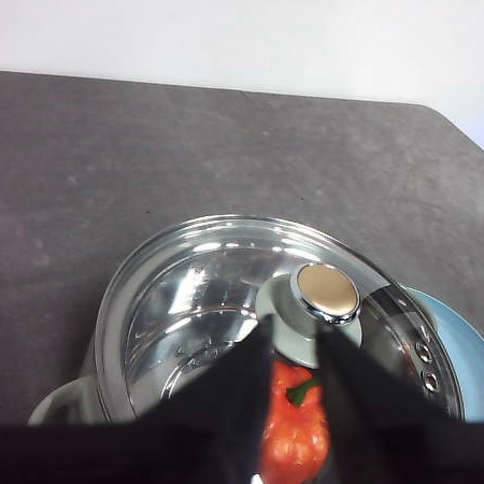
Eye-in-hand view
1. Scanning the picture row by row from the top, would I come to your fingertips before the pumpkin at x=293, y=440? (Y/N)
Y
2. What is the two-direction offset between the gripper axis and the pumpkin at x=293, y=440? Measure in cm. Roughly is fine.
0 centimeters left, 14 centimeters down
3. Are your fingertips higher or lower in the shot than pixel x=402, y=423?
higher
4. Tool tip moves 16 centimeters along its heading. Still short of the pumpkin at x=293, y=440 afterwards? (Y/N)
N
